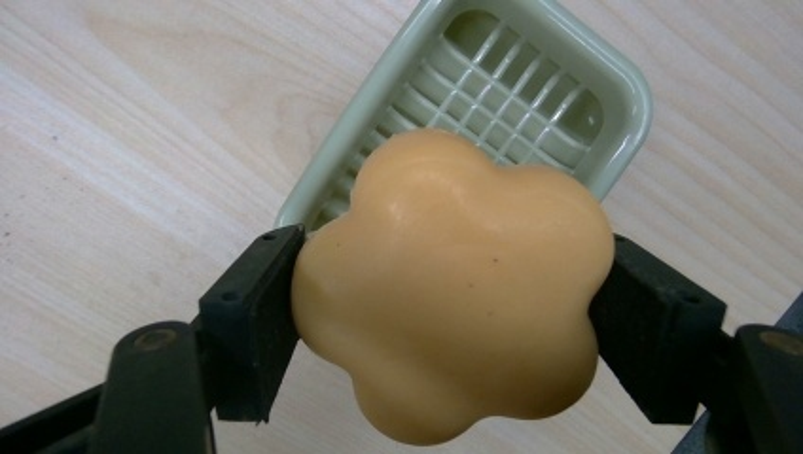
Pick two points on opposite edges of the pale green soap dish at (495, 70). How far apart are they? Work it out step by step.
Real size ~ 10.1 cm
Edge pixels: (339, 118), (644, 84)
Size in pixels = sqrt((644 - 339)**2 + (118 - 84)**2) = 307 px
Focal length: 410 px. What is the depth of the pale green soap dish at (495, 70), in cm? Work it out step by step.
Distance from the camera = focal length * real size / size in pixels = 410 * 10.1 / 307 = 13.5 cm
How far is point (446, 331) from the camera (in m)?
0.07
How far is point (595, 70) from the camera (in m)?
0.14
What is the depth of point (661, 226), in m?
0.17
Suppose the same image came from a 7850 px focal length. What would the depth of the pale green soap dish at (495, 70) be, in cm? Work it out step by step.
Distance from the camera = focal length * real size / size in pixels = 7850 * 10.1 / 307 = 258.3 cm
